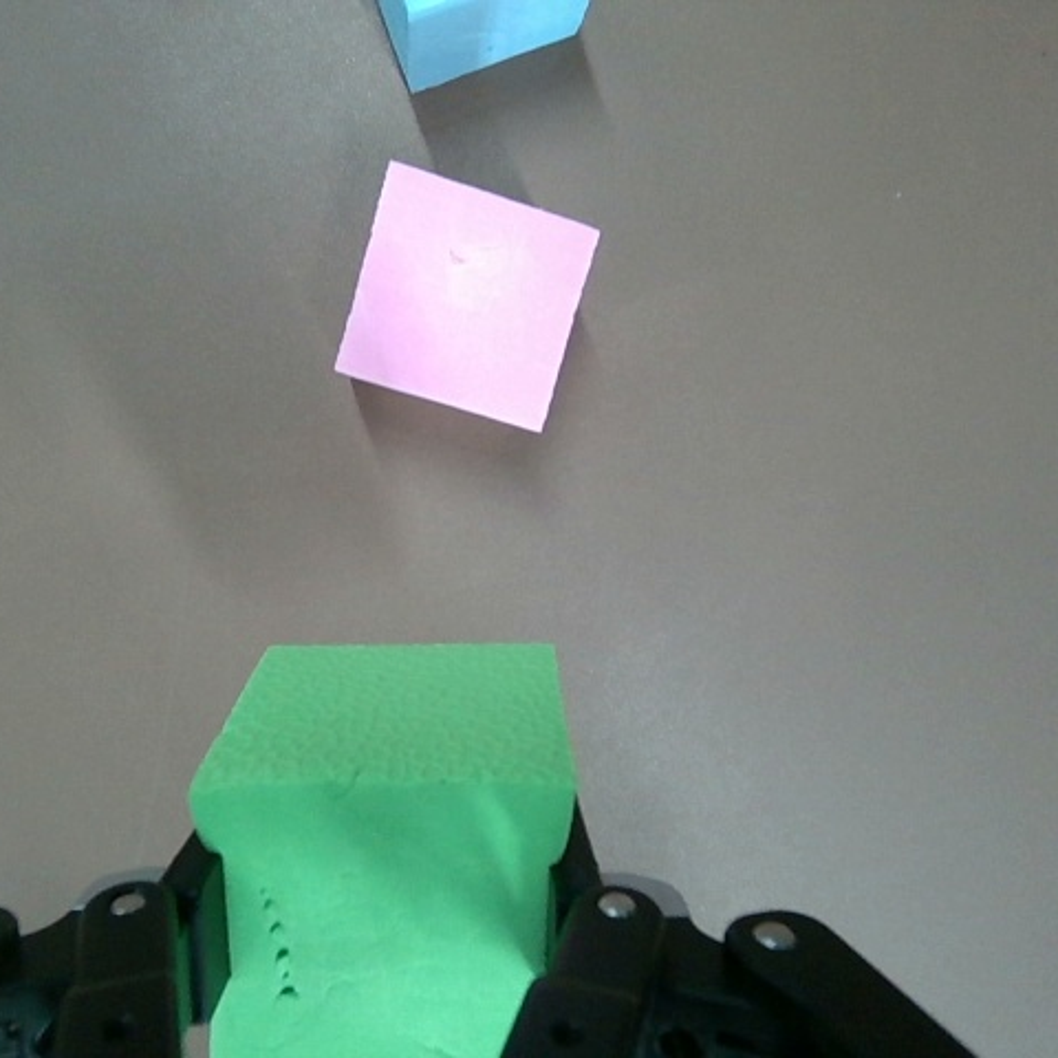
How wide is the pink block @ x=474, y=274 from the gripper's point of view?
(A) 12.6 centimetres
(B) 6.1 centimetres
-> (B) 6.1 centimetres
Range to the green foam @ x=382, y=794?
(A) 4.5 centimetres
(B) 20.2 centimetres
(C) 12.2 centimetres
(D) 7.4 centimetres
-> (C) 12.2 centimetres
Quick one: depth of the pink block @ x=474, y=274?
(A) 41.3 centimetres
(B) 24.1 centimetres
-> (B) 24.1 centimetres
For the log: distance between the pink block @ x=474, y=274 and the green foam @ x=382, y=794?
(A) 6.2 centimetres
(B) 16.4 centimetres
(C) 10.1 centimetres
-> (B) 16.4 centimetres
